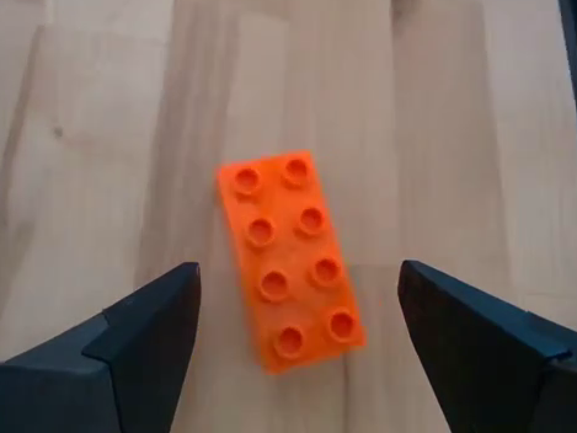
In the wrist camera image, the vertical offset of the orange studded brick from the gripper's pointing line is 0.4 cm up.
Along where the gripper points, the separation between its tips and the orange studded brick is 0.6 cm.
